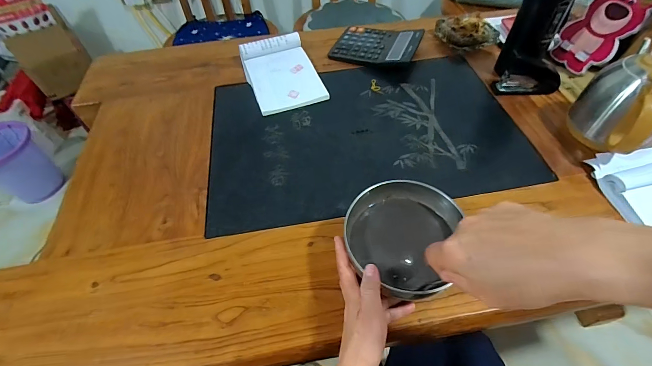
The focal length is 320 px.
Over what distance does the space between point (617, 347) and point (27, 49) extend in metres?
2.265

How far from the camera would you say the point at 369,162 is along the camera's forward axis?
0.604 meters

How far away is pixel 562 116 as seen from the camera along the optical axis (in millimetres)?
641

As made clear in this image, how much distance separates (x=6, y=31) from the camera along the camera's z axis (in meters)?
1.169

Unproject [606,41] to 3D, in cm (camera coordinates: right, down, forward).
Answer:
(58.4, -29.5, 66.3)

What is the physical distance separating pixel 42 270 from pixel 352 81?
0.663 meters

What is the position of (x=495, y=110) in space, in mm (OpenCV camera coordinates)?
(382, -163, 716)

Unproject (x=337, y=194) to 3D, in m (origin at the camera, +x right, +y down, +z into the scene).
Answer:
(0.021, 0.019, 0.559)

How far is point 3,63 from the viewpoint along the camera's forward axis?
66.73 inches

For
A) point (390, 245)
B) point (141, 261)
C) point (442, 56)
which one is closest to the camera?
point (390, 245)

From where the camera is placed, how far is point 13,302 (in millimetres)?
451

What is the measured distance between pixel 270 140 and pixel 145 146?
25.1 centimetres

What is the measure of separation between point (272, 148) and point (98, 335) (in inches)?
15.41

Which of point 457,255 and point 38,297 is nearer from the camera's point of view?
point 457,255

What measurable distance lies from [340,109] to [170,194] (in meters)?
0.378

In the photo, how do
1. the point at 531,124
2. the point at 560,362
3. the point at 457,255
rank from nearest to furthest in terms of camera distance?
1. the point at 457,255
2. the point at 531,124
3. the point at 560,362

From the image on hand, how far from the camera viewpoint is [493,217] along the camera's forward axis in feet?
0.787

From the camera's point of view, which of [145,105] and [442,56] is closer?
[145,105]

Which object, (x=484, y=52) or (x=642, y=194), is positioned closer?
(x=642, y=194)

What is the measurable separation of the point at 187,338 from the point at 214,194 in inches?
9.01

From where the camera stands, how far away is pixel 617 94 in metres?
0.529

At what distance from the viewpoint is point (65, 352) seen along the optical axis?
40.9cm

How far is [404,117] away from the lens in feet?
2.207
